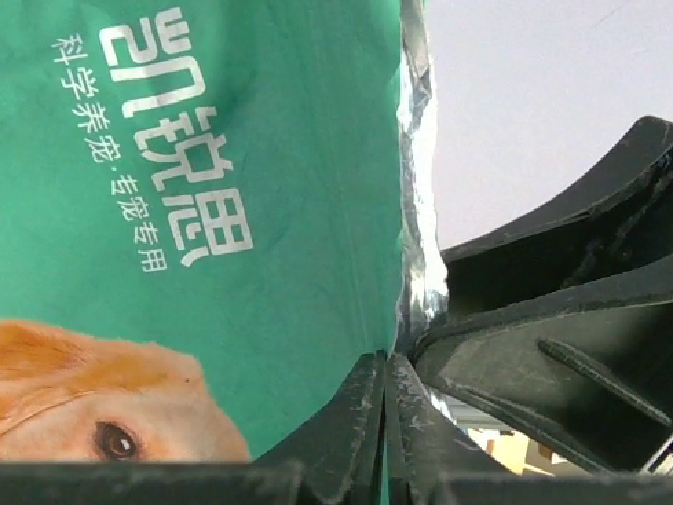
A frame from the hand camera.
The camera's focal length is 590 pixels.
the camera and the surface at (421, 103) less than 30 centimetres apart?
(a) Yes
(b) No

a

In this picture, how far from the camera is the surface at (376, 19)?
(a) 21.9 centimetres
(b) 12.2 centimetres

b

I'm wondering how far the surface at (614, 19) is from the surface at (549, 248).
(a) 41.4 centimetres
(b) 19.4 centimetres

a

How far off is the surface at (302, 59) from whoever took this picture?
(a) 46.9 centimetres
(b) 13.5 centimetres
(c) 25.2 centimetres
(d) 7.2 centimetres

b

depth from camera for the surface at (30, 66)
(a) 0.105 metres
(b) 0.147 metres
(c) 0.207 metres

b

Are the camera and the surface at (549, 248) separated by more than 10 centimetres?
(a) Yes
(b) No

a

